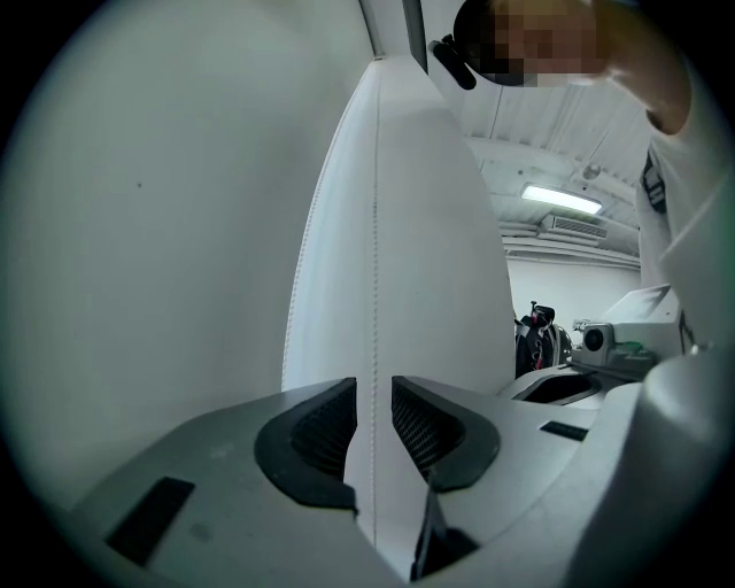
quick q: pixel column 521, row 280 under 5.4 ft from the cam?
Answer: Nope
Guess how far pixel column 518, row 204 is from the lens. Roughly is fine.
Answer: Approximately 5 ft
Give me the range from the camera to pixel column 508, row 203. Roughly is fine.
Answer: Approximately 5 ft
